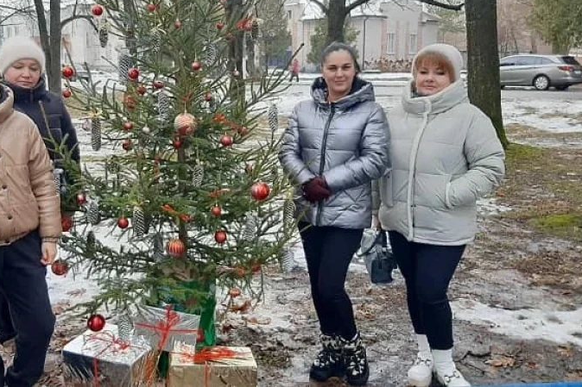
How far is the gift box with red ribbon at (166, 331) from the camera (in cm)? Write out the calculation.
Edges: (133, 324), (197, 335)
Actual size ~ 36.0 cm
Size in pixels = sqrt((197 - 133)**2 + (335 - 324)**2) = 65 px
Focal length ~ 630 px
Depth = focal length * actual size / size in pixels = 630 * 36.0 / 65 = 348.9 cm
